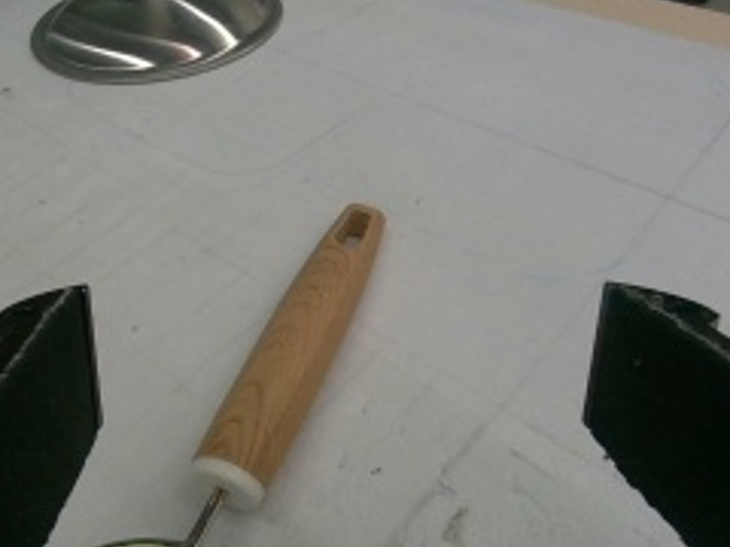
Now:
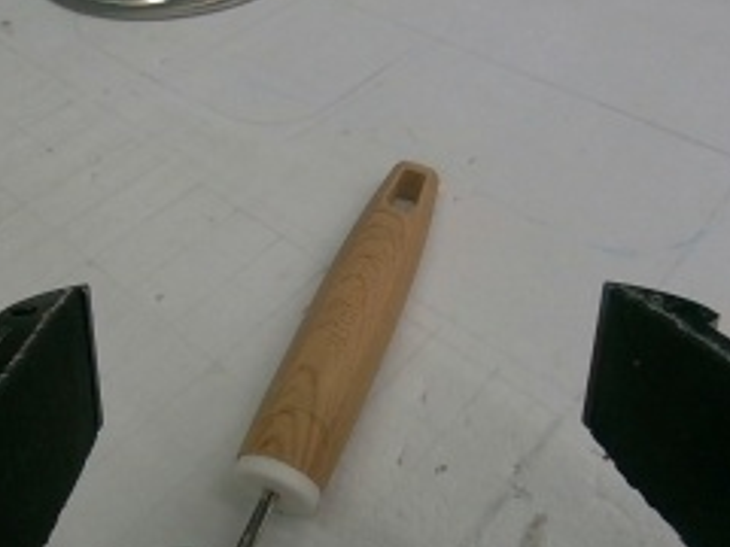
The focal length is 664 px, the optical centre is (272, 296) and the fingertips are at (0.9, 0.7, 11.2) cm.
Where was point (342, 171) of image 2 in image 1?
[299, 214]
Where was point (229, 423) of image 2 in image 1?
[190, 436]
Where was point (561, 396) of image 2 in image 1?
[487, 406]
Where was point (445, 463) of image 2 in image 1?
[380, 466]
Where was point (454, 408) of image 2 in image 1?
[391, 418]
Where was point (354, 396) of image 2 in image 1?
[297, 407]
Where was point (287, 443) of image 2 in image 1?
[234, 447]
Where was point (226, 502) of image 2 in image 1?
[184, 501]
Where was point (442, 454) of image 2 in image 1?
[378, 458]
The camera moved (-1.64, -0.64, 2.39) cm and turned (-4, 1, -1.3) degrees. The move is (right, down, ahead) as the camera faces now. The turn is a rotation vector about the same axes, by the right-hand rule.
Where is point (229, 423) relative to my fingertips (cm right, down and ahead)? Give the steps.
Match in image 1: (190, 436)
Lens distortion: small
Without the rotation = (190, 436) rotated by (4, -1, 1.3) degrees = (177, 386)
Shift in x = 177 - 229 = -52 px
Pixels from centre = 177 - 272 = -95 px
Depth = (focal length * move right - pixels from centre * move ahead) / shift = (664 * (-1.64) - (-95) * 2.39) / (-52) = (-1088.96 - (-227.05)) / (-52) = -861.91 / (-52) = 16.6 cm
Right of the camera = (x - centre x) * depth / focal length = (229 - 272) * 16.6 / 664 = -1.1 cm
Down from the camera = (y - centre y) * depth / focal length = (423 - 296) * 16.6 / 664 = 3.2 cm
Offset = (right, down, depth) - fingertips = (-1.1, 3.2, 16.6) - (0.9, 0.7, 11.2) = (-2.0, 2.5, 5.4) cm
Between the fingers? no
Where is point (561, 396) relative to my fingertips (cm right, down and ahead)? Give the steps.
Match in image 1: (487, 406)
Lens distortion: small
Without the rotation = (487, 406) rotated by (4, -1, 1.3) degrees = (470, 363)
Shift in x = 470 - 561 = -91 px
Pixels from centre = 470 - 272 = 198 px
Depth = (focal length * move right - pixels from centre * move ahead) / shift = (664 * (-1.64) - 198 * 2.39) / (-91) = (-1088.96 - 473.22) / (-91) = -1562.18 / (-91) = 17.2 cm
Right of the camera = (x - centre x) * depth / focal length = (561 - 272) * 17.2 / 664 = 7.5 cm
Down from the camera = (y - centre y) * depth / focal length = (396 - 296) * 17.2 / 664 = 2.6 cm
Offset = (right, down, depth) - fingertips = (7.5, 2.6, 17.2) - (0.9, 0.7, 11.2) = (6.6, 1.9, 6.0) cm
Between the fingers? no
